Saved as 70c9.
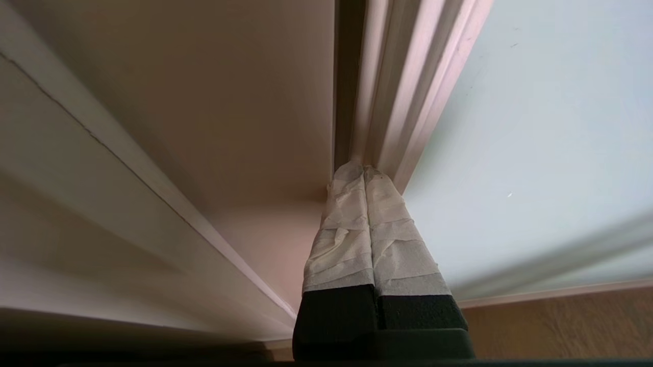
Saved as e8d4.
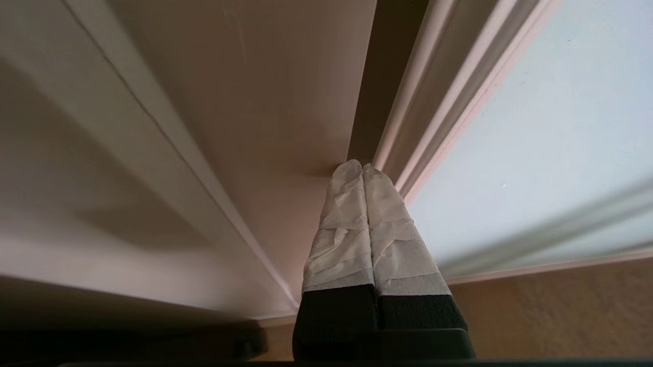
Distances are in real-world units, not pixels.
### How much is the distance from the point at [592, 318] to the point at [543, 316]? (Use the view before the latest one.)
About 11.6 cm.

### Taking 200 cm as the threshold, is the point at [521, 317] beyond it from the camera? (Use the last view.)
No.

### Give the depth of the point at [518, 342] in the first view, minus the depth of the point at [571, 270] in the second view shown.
-12.1 cm.

